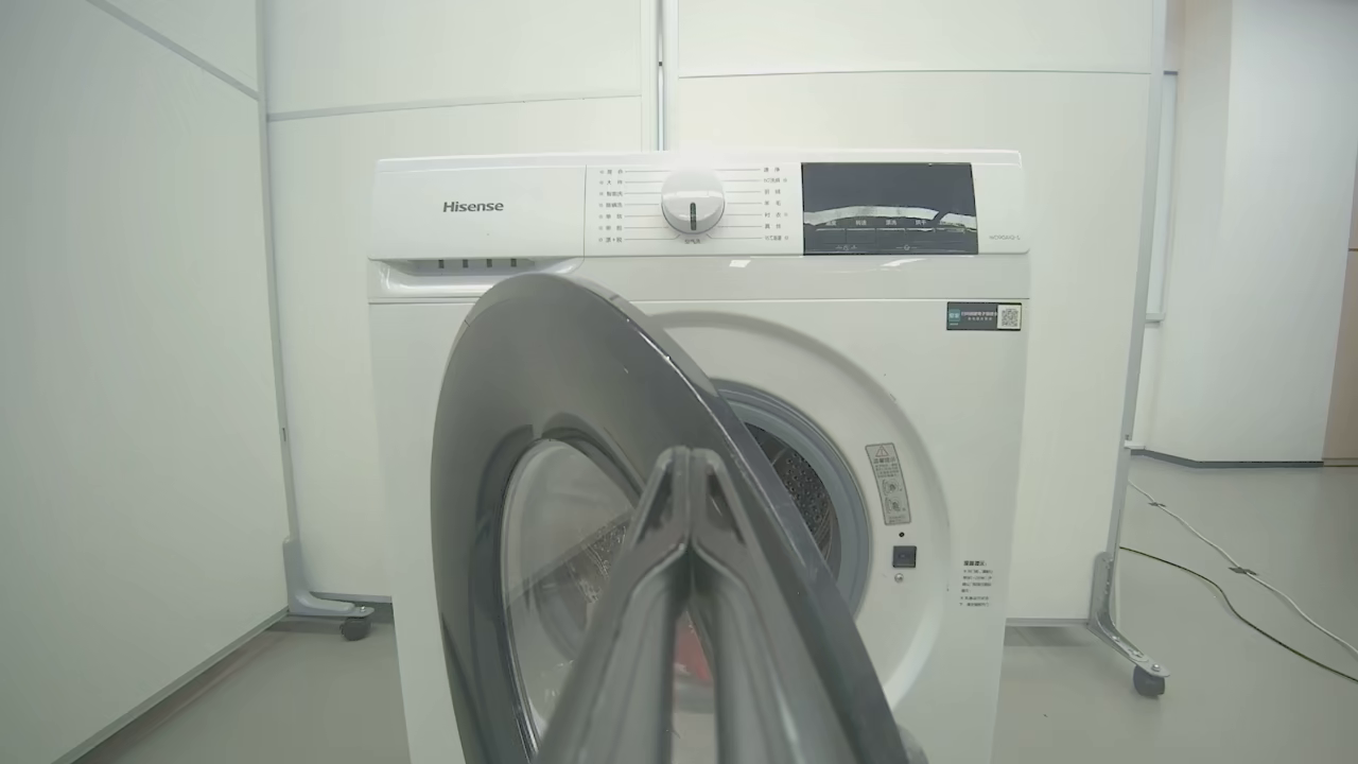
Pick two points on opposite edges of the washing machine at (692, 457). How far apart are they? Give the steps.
Real size ≈ 59.6 cm
Endpoints: (380, 457), (1017, 457)
Size in pixels = 1017 − 380 = 637 px
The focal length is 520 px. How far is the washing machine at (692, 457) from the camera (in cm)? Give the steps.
Distance from the camera = focal length × real size ÷ size in pixels = 520 × 59.6 ÷ 637 = 48.7 cm
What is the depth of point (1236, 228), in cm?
229.9
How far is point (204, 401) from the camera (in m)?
0.884
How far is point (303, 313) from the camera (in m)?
1.036
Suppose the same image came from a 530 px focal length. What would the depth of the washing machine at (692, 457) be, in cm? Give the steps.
Distance from the camera = focal length × real size ÷ size in pixels = 530 × 59.6 ÷ 637 = 49.6 cm
